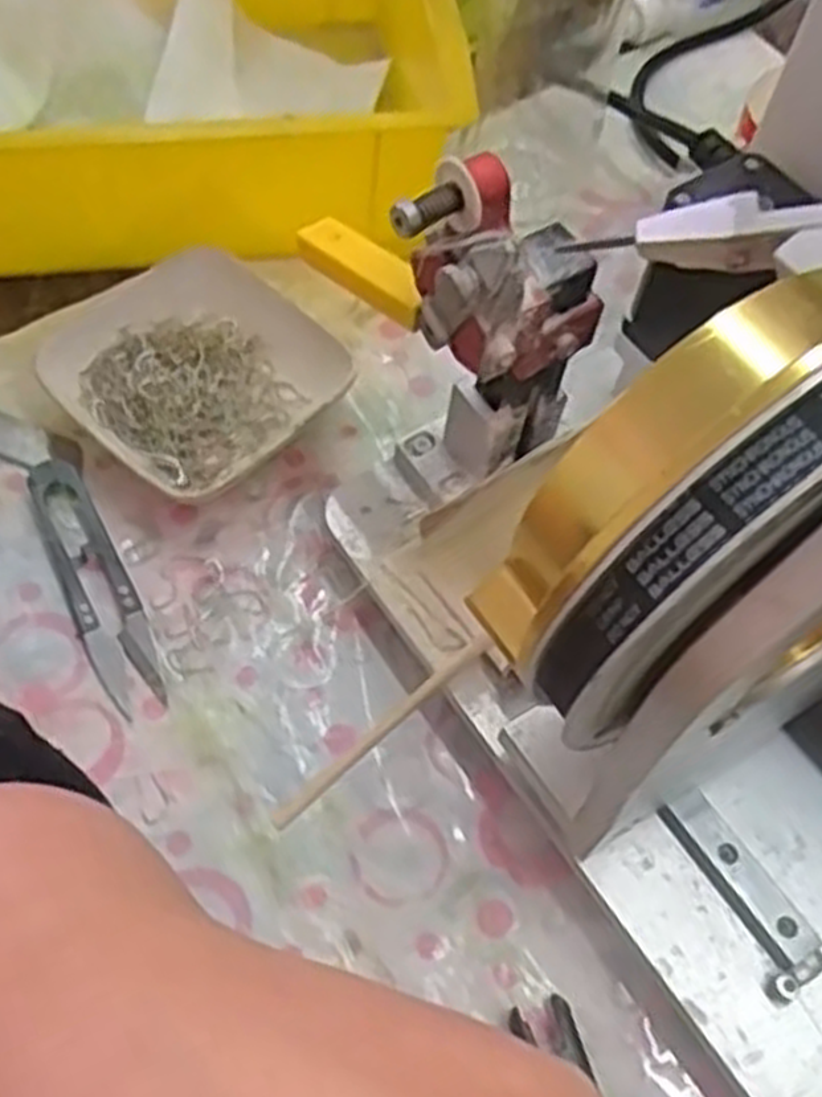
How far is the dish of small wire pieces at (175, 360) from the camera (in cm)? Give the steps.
Edge pixels: (108, 453), (282, 294)
Real size ≈ 9.3 cm
Size in pixels = √((282 - 108)² + (453 - 294)²) = 236 px
Focal length ≈ 1060 px
Distance = focal length · real size / size in pixels = 1060 · 9.3 / 236 = 41.8 cm
